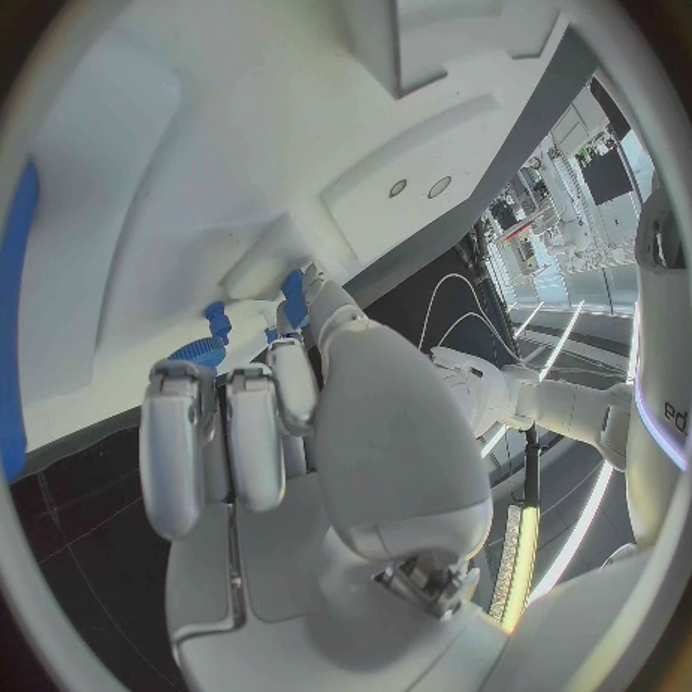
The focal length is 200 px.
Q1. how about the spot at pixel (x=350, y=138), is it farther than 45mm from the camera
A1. Yes.

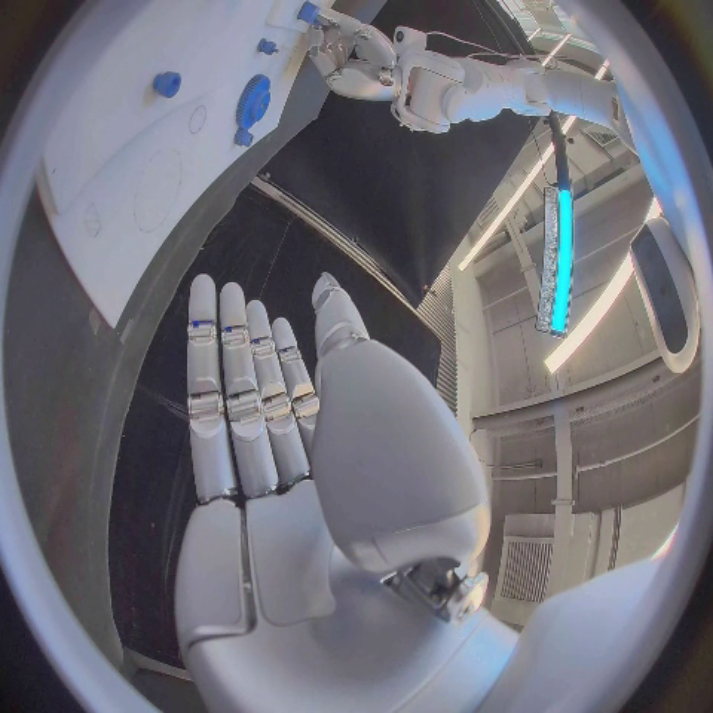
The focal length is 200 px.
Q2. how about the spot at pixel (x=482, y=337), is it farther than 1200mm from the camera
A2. Yes.

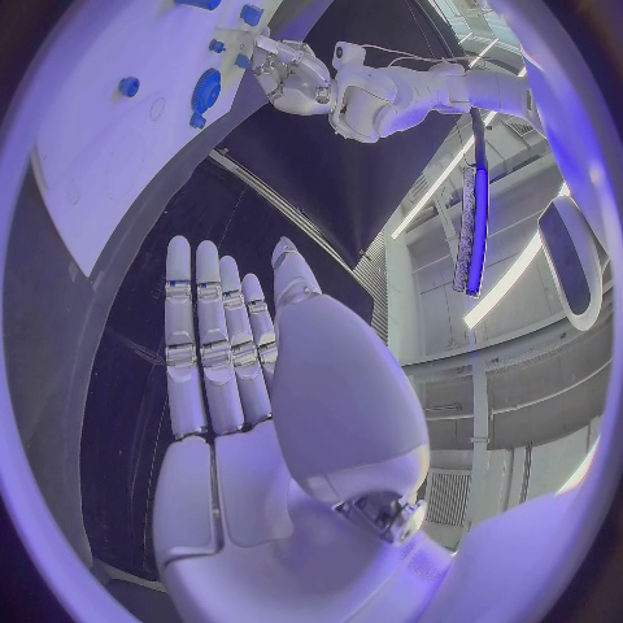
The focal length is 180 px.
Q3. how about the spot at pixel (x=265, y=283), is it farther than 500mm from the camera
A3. Yes.

